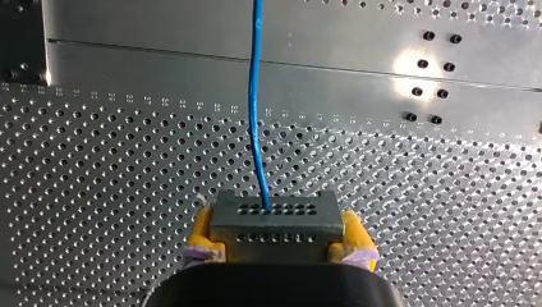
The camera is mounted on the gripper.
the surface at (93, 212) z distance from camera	48.5 centimetres
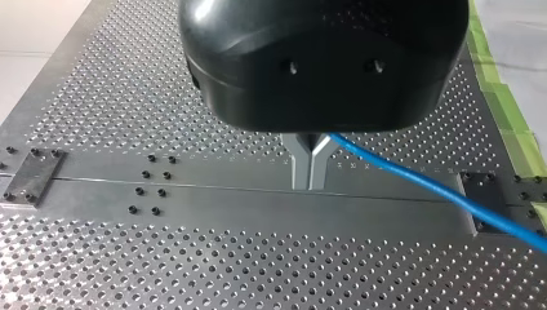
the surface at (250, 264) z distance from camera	47.4 centimetres
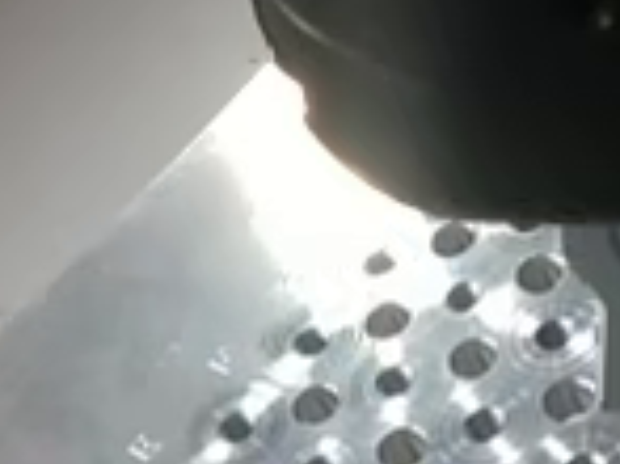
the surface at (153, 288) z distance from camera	25.5 centimetres
